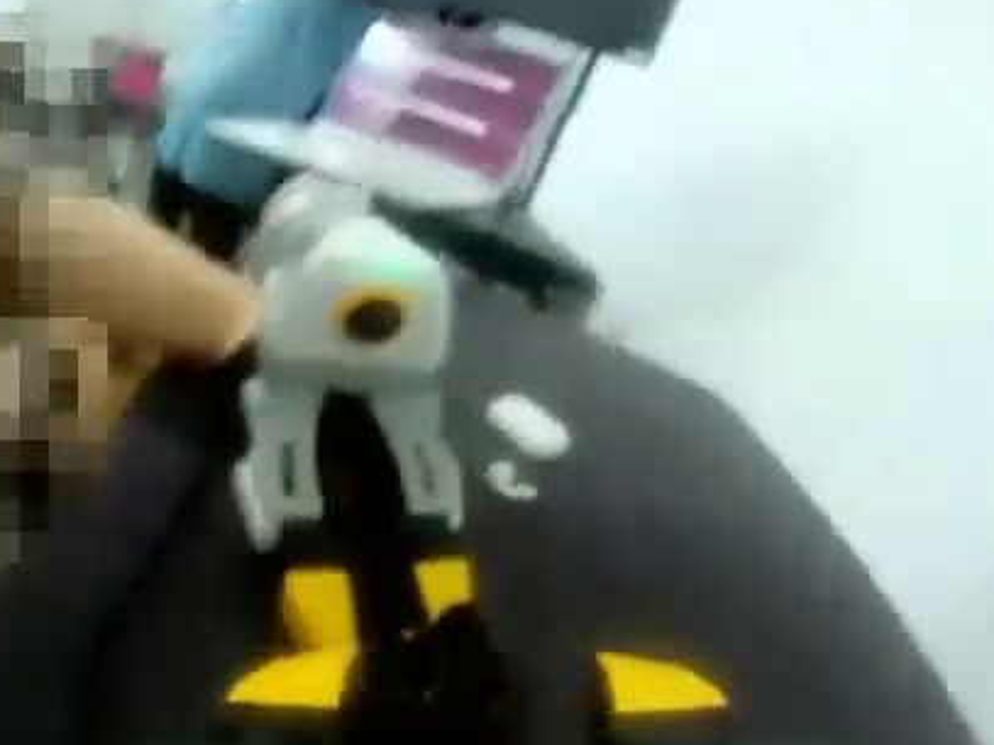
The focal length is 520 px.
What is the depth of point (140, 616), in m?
0.148
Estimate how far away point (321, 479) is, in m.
0.204
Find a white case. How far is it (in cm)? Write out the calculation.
Position in the image: (528, 423)
Edge pixels: (498, 399), (560, 454)
Size in pixels = √((560 - 498)² + (454 - 399)²) = 83 px
Physical size ≈ 6.2 cm
Distance = focal length × physical size / size in pixels = 520 × 6.2 / 83 = 38.8 cm
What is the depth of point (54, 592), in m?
0.134
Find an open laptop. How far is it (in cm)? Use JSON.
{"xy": [455, 89], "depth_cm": 69.2}
